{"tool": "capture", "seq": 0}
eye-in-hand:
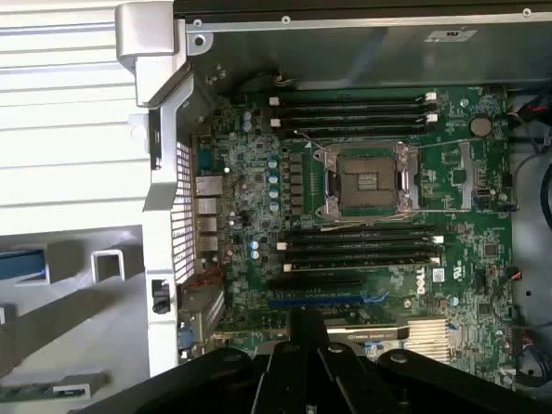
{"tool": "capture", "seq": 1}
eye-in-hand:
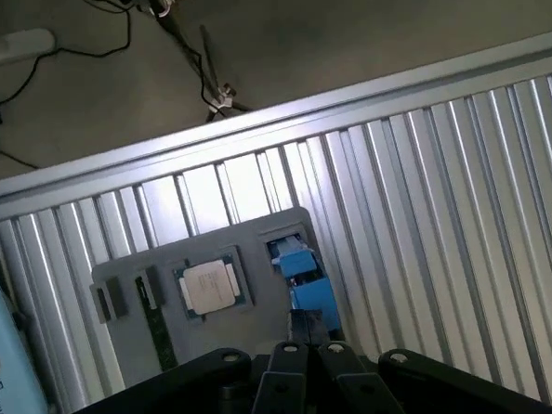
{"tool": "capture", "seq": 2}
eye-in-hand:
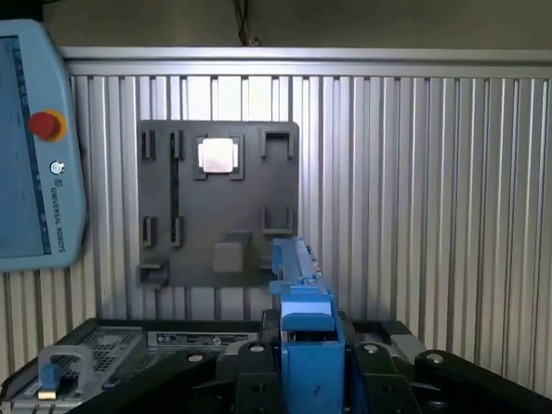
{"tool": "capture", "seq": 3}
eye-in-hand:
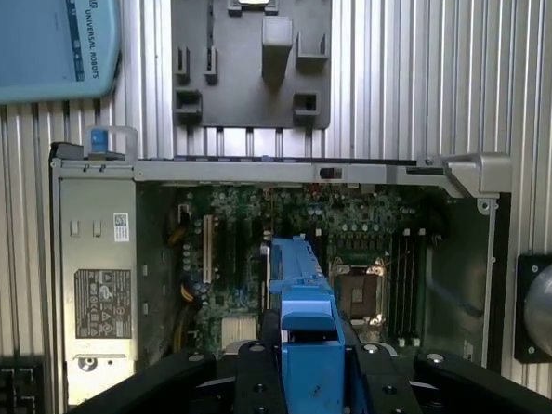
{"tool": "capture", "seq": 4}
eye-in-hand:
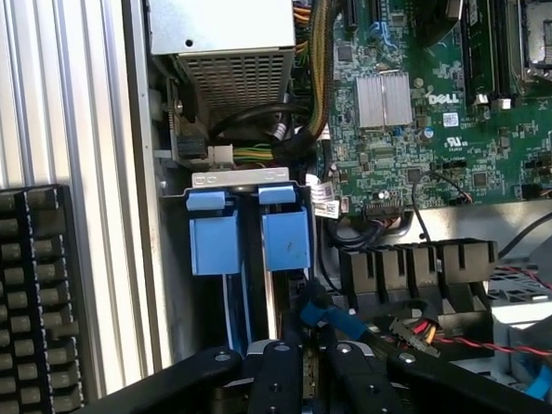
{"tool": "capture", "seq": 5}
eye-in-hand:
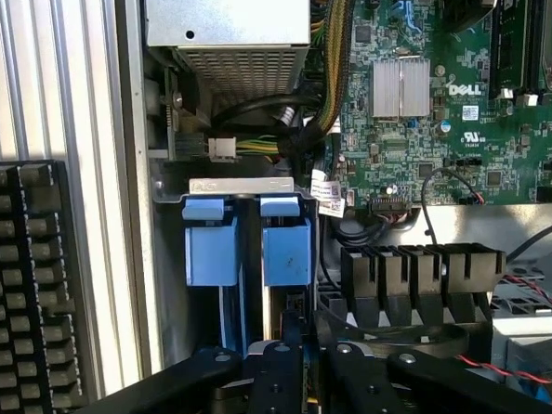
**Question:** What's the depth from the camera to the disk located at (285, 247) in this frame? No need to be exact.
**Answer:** 160 millimeters.

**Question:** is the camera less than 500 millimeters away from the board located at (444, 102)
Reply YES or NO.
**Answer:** YES.

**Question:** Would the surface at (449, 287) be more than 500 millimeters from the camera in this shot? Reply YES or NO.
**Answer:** NO.

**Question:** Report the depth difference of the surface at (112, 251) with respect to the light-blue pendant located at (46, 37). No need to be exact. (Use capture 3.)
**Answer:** -113 millimeters.

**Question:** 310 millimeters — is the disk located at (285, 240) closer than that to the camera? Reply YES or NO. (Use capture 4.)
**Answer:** YES.

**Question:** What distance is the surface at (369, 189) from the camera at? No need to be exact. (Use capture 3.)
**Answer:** 451 millimeters.

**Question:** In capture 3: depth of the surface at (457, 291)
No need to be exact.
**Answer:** 406 millimeters.

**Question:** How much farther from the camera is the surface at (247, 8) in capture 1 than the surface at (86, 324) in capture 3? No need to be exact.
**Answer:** 840 millimeters.

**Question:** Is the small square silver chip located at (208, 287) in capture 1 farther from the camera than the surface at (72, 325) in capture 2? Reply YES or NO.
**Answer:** NO.

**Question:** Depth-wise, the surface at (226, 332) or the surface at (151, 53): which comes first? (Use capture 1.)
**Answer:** The surface at (226, 332).

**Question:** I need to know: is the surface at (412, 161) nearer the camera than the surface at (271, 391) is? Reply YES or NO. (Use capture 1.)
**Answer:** NO.

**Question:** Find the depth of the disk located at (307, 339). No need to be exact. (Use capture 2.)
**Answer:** 119 millimeters.

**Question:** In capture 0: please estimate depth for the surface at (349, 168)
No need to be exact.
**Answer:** 357 millimeters.

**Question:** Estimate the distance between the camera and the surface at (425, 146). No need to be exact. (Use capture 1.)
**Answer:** 337 millimeters.

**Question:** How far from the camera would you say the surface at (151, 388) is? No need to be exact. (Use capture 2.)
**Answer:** 85 millimeters.

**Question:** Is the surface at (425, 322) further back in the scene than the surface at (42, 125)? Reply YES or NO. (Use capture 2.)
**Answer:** YES.

